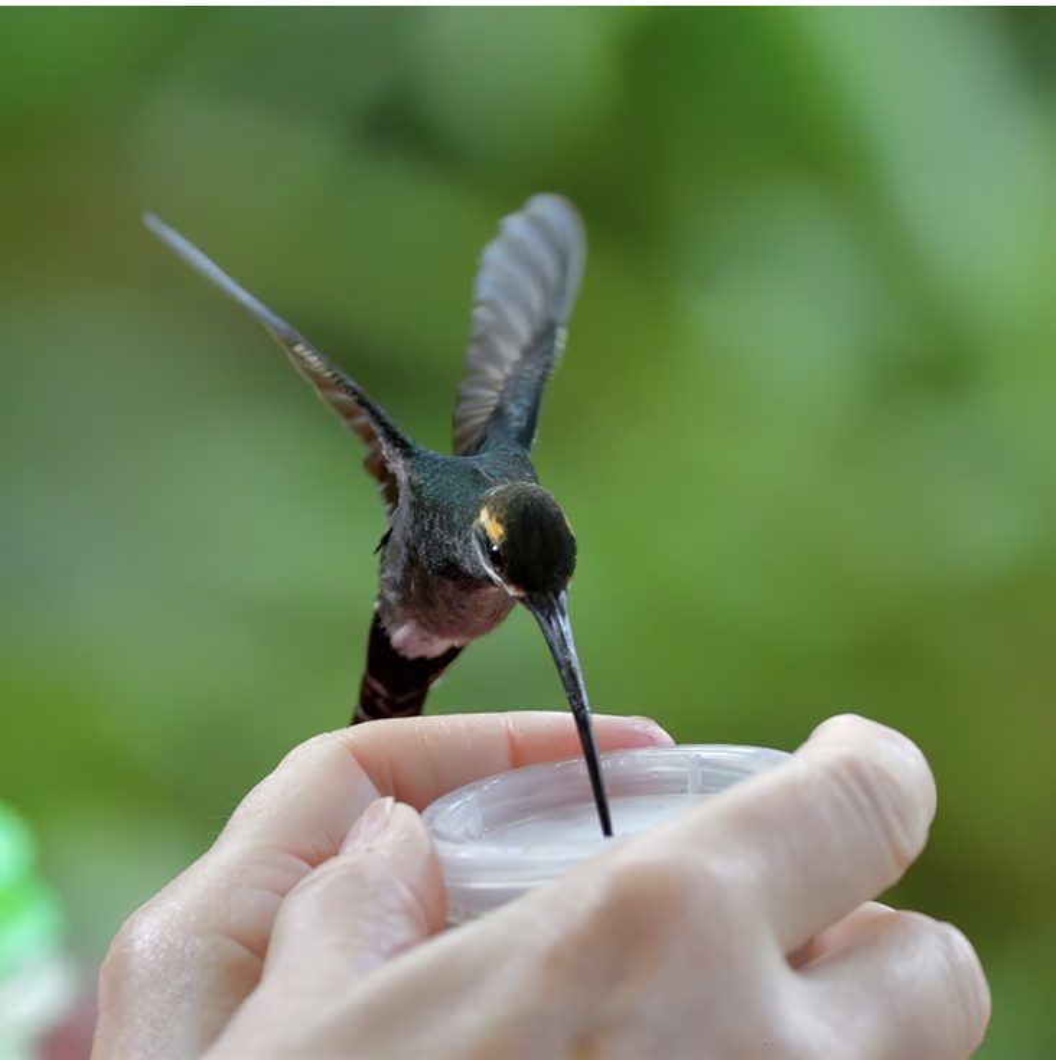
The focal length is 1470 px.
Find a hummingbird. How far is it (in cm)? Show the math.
Position in the image: (468, 492)
Edges: (502, 219), (606, 834)
Size in pixels = sqrt((606 - 502)^2 + (834 - 219)^2) = 624 px
Real size: about 11.5 cm
Depth = focal length * real size / size in pixels = 1470 * 11.5 / 624 = 27.1 cm
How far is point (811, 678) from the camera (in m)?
0.347
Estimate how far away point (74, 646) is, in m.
0.360
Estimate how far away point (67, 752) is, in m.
0.349
